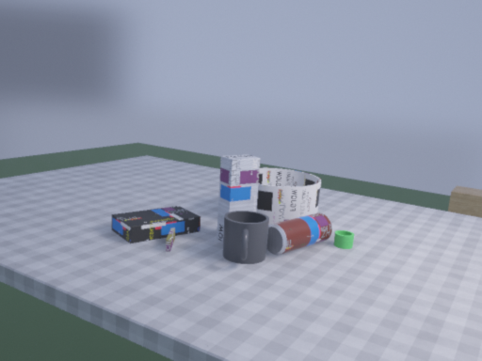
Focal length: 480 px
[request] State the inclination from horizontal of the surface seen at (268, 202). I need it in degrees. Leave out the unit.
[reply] 89
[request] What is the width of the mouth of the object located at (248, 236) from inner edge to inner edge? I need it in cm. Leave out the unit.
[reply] 6
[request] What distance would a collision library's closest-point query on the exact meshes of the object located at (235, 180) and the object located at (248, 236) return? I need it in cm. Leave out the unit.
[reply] 2
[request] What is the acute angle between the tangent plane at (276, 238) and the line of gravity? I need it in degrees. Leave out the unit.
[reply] 1
